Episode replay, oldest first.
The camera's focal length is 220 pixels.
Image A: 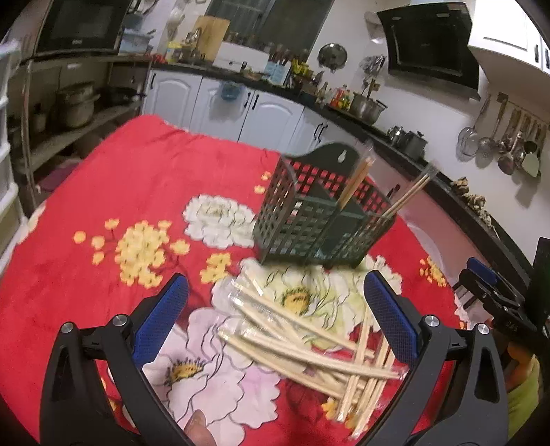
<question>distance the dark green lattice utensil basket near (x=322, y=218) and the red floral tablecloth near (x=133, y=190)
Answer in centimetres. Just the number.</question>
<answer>27</answer>
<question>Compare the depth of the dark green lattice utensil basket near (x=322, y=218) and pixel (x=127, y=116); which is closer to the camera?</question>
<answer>dark green lattice utensil basket near (x=322, y=218)</answer>
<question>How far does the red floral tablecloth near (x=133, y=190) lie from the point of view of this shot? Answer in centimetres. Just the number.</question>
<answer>27</answer>
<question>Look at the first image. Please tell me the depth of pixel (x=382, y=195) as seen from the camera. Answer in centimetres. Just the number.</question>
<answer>30</answer>
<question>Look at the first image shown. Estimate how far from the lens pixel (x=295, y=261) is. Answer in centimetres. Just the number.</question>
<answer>28</answer>
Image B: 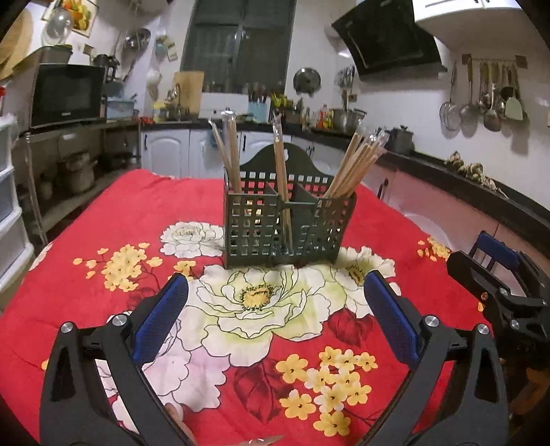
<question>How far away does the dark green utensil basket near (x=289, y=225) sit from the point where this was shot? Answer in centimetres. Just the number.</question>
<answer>28</answer>
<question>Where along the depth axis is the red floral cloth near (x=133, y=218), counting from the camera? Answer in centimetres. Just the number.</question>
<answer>34</answer>
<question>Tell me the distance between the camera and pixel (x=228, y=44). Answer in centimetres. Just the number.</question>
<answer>172</answer>
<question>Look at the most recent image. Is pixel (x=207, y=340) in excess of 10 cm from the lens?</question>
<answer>Yes.</answer>
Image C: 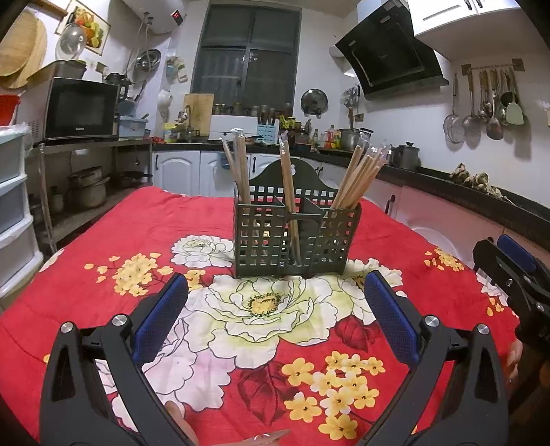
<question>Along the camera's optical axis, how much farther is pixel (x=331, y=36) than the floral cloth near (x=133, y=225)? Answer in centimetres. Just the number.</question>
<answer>141</answer>
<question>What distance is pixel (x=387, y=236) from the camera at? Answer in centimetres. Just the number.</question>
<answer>46</answer>
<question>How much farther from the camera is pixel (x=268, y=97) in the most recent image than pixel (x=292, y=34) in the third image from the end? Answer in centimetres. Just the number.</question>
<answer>54</answer>
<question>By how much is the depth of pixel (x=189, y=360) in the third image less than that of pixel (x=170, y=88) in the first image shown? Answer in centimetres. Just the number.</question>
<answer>107</answer>
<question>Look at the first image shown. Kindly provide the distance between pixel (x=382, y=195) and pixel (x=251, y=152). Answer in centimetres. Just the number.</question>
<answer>35</answer>
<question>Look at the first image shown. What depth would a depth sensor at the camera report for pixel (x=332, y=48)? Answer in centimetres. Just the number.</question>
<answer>156</answer>
